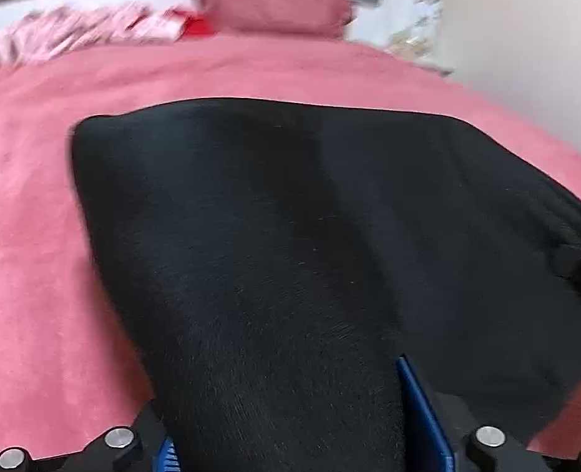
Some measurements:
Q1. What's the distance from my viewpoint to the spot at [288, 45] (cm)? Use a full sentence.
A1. The spot at [288, 45] appears at a camera distance of 112.1 centimeters.

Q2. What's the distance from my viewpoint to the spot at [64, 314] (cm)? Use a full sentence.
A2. The spot at [64, 314] appears at a camera distance of 20.2 centimeters.

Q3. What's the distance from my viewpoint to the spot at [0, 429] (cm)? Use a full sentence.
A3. The spot at [0, 429] appears at a camera distance of 13.5 centimeters.

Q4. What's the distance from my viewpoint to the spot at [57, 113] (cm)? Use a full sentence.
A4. The spot at [57, 113] appears at a camera distance of 44.9 centimeters.

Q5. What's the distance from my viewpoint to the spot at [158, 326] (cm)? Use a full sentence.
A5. The spot at [158, 326] appears at a camera distance of 10.8 centimeters.

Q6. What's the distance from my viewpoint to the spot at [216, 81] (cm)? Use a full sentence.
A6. The spot at [216, 81] appears at a camera distance of 63.4 centimeters.

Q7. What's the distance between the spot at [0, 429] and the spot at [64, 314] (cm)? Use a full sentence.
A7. The actual distance between the spot at [0, 429] and the spot at [64, 314] is close to 8.3 centimeters.

